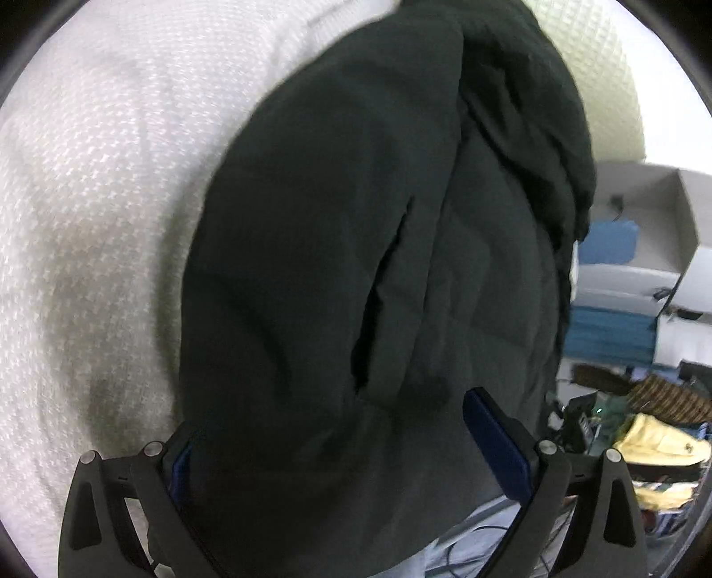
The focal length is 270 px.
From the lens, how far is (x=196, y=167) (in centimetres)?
9.6

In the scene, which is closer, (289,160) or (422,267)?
(289,160)

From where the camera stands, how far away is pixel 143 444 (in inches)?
3.66

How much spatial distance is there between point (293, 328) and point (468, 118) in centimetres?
20.5

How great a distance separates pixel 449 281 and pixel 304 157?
10.2cm

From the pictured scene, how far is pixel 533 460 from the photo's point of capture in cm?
6.2

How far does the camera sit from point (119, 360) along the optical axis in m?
0.086

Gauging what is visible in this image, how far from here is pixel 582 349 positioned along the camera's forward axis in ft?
4.874

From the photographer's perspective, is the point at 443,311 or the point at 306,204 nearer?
the point at 306,204

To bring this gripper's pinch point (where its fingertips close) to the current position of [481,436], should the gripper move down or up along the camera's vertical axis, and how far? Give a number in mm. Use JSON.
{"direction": "down", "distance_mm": 20}

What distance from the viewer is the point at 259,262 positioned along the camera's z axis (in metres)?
0.084

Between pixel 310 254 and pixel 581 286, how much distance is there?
75.61 inches

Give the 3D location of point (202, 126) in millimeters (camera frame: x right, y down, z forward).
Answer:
(-70, -85, 92)

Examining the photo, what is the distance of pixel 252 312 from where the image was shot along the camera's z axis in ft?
0.278

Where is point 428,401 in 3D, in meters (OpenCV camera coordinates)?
(0.040, 0.049, 0.137)

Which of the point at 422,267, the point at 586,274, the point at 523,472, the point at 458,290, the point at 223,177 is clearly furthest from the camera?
the point at 586,274

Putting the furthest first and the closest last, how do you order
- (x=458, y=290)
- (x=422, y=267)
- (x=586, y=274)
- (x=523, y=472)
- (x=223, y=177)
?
(x=586, y=274)
(x=458, y=290)
(x=422, y=267)
(x=223, y=177)
(x=523, y=472)

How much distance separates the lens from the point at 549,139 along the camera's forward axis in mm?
169

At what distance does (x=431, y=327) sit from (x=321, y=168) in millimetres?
96

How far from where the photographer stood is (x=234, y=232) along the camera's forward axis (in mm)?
83

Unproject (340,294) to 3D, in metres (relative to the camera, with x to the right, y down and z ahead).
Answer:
(-0.004, -0.005, 0.094)

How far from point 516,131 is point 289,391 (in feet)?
0.854

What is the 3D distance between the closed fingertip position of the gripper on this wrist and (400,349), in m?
0.028

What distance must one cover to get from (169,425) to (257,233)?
0.331 ft

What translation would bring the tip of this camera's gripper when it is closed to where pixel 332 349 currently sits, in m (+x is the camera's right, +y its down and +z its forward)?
(-0.007, -0.021, -0.035)

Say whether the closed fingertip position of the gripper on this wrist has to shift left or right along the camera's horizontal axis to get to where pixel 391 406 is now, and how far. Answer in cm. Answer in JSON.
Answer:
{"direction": "right", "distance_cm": 1.9}

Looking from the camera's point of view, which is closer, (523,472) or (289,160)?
(523,472)
